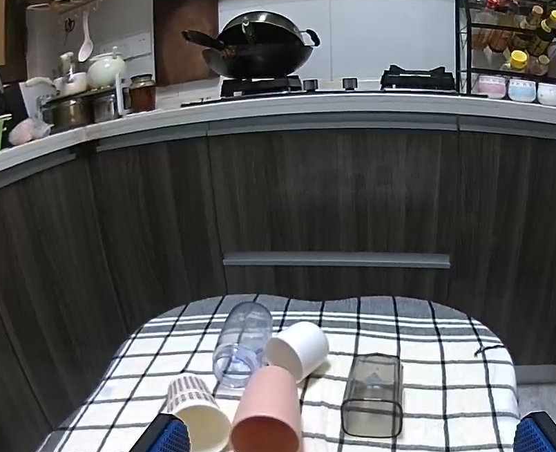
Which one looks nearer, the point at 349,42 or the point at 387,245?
the point at 387,245

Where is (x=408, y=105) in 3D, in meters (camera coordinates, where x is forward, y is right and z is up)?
(0.889, 0.277, 0.275)

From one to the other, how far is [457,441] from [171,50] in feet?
5.25

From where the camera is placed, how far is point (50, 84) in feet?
4.82

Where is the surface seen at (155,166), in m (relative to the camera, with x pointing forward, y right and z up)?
(1.099, -0.327, 0.163)

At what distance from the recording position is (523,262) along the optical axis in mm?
949

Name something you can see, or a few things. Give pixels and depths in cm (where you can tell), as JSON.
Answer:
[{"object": "smoky square cup", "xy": [374, 396], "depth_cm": 48.4}, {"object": "clear round cup", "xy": [243, 343]}, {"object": "spice rack", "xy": [510, 45], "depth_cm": 117.2}, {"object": "pink cup", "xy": [269, 417], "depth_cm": 38.0}, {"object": "patterned cream cup", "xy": [197, 412], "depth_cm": 41.4}, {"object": "small table", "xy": [496, 364], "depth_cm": 50.7}]

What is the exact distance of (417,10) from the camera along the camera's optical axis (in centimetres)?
131.5

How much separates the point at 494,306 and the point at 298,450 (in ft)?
2.73

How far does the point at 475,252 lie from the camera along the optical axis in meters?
0.98

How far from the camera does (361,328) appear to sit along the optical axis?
0.64m

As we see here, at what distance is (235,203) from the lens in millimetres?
1086

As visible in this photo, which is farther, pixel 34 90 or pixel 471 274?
pixel 34 90

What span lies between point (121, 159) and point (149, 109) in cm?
48.9

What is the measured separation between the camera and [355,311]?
2.259ft

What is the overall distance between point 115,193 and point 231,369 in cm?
78.2

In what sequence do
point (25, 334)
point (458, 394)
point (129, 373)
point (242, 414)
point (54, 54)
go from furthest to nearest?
point (54, 54)
point (25, 334)
point (129, 373)
point (458, 394)
point (242, 414)

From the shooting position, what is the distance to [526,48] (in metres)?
1.14
